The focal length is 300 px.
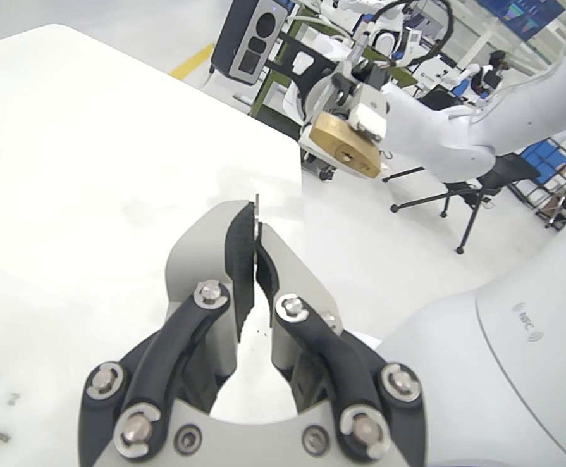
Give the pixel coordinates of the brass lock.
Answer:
(347, 145)

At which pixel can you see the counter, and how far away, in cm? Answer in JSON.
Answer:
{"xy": [36, 142], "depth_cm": 34.8}

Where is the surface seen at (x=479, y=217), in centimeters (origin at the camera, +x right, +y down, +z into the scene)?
(212.8, -16.9, 337.1)

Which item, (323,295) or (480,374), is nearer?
(323,295)

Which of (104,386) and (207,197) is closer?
(104,386)

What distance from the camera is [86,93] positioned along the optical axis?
0.458 metres

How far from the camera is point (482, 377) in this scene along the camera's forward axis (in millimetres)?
294

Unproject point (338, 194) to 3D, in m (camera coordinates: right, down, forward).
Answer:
(0.383, -0.269, 2.121)

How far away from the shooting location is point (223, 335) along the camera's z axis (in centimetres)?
8.7

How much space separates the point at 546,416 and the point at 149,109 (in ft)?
2.146

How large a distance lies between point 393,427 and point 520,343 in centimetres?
29.0

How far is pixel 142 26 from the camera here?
2415mm

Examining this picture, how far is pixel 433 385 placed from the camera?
32.6 centimetres

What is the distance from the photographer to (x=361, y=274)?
1640mm

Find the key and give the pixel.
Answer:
(257,209)

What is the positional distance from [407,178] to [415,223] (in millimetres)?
773

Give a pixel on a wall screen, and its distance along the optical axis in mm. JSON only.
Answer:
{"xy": [517, 6], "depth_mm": 4178}

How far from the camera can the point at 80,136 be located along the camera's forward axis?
0.395 metres

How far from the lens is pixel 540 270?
294 mm

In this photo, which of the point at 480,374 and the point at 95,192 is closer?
the point at 480,374

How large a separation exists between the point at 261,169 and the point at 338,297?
996 millimetres
